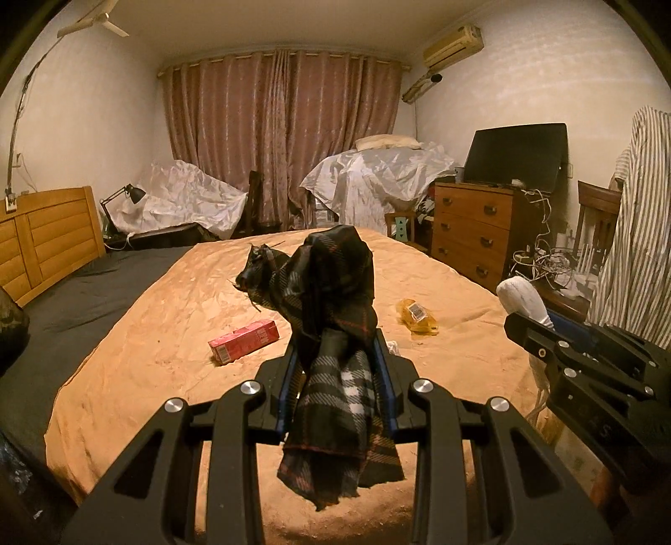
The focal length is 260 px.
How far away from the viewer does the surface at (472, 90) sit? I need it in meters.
1.528 meters
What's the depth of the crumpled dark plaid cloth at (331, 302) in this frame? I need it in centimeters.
10.6 centimeters
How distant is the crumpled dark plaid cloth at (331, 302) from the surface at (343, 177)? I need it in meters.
2.142 meters
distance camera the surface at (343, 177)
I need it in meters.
2.071 meters
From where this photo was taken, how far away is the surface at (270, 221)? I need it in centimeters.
248.4 centimeters
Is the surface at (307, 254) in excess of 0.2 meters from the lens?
No
